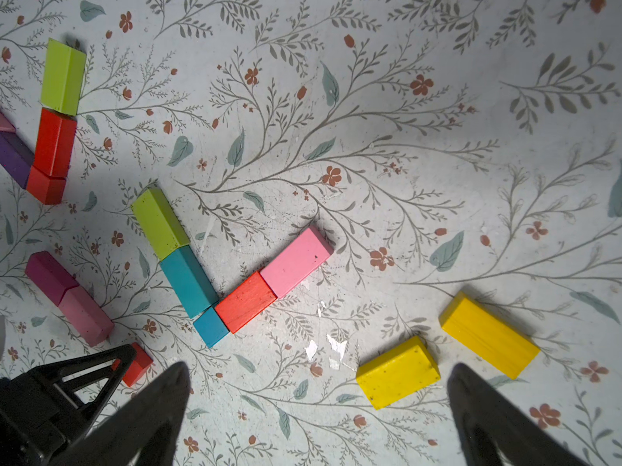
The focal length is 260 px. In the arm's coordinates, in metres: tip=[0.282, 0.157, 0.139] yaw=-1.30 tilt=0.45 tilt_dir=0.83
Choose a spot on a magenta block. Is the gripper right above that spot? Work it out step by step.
Magenta block: pixel (51, 275)
Where the gripper would land: (361, 277)
Offset right in the image ≈ -0.347 m
Offset up in the image ≈ -0.020 m
Image right, in the arm's axes = (cos(yaw), sin(yaw)) = (cos(-1.30), sin(-1.30)) = (0.267, -0.964)
Image up, in the arm's axes = (-sin(yaw), cos(yaw)) = (0.964, 0.267)
Move = offset right * image right + offset up * image up = -0.347 * (0.267, -0.964) + (-0.020) * (0.964, 0.267) = (-0.112, 0.329) m
New position = tip + move = (0.282, 0.157) + (-0.112, 0.329) = (0.170, 0.486) m
Length of the move = sqrt((-0.112)^2 + 0.329^2) = 0.348 m
Lined up (within 0.02 m)? 0.348 >= 0.02, so no
